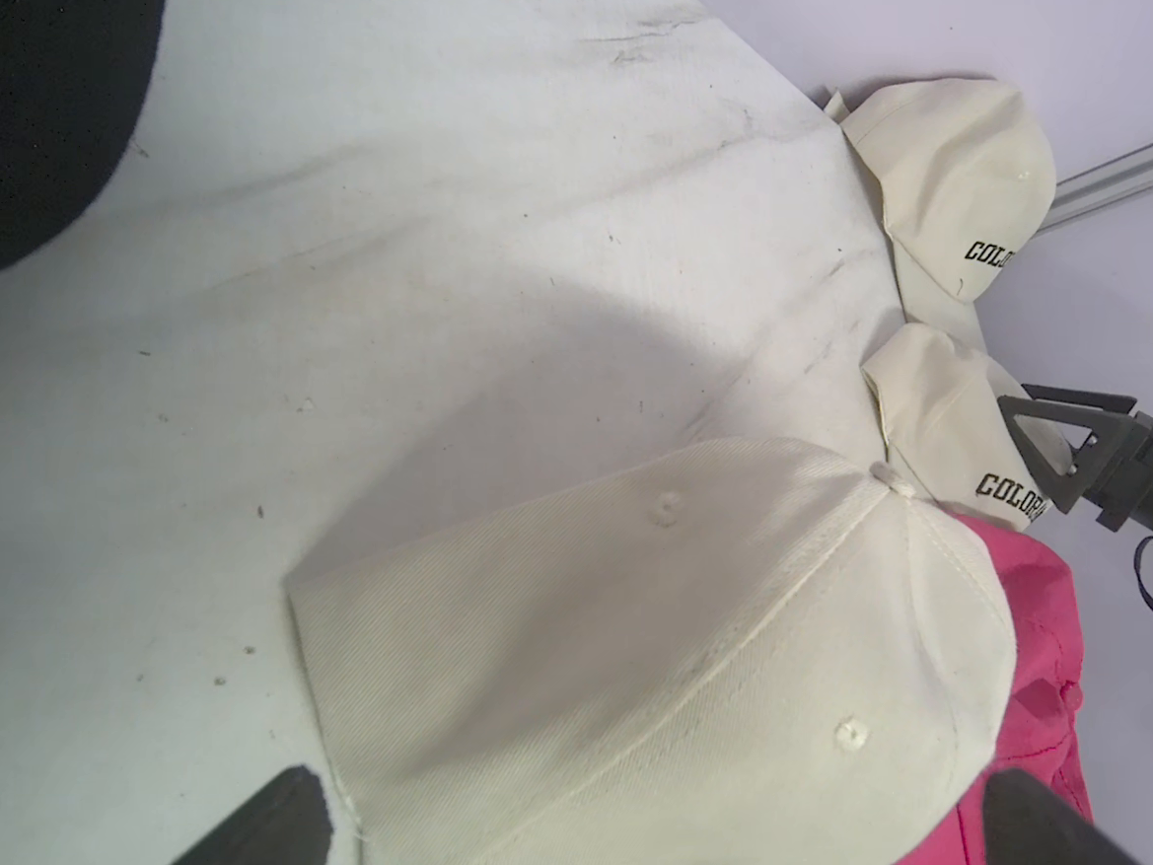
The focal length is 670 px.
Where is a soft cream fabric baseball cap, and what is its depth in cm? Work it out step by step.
Position in the image: (936, 383)
Endpoints: (879, 348), (1043, 512)
Size in the image = sqrt((1043 - 879)**2 + (512 - 348)**2) = 232 px
Actual size ~ 15.1 cm
Distance from the camera = focal length * actual size / size in the image = 670 * 15.1 / 232 = 43.6 cm
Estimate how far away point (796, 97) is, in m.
0.43
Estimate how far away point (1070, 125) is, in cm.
56.9
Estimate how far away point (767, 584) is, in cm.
14.6
